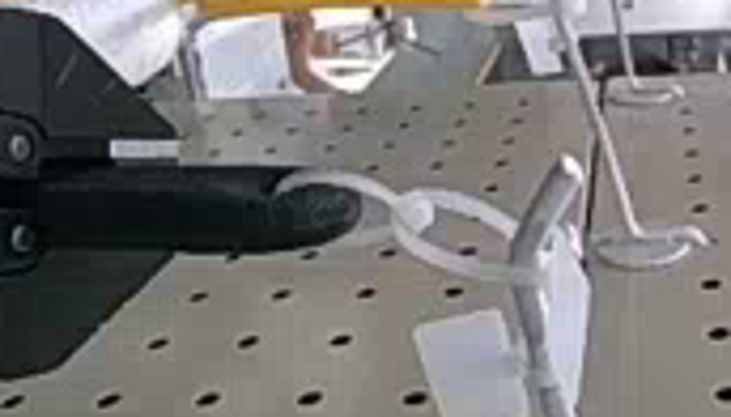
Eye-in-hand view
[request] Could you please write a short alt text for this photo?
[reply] A dark, rounded tip passes through a pale loop next to a metal hook in front of a perforated panel.
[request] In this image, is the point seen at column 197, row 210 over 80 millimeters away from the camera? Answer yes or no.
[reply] yes
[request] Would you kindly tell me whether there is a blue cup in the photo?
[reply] No, there is no blue cup in view.
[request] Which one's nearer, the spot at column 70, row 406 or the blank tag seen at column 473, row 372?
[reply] The blank tag seen at column 473, row 372, it seems.
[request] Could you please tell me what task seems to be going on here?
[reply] Hanging or unhooking a looped tie
